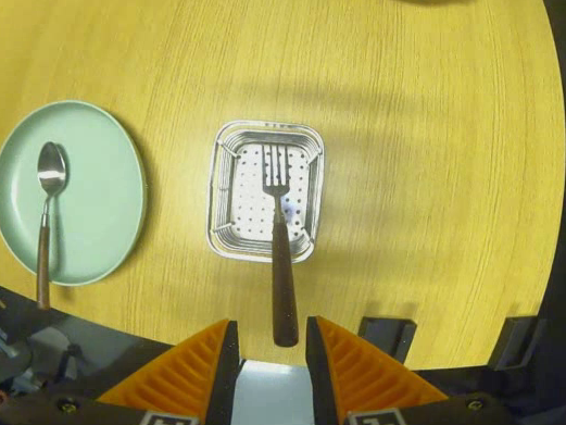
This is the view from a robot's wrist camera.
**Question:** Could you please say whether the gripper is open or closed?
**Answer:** It is open

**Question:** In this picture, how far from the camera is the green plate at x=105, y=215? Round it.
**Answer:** 34 centimetres

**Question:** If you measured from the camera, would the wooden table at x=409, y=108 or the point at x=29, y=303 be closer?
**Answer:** the wooden table at x=409, y=108

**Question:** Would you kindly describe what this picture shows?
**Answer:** A gripper with orange fingers is at the edge of a light wooden table, where a fork rests on a silver metal basket and a spoon lies on a pale green plate.

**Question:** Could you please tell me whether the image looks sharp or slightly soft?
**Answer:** Slightly soft

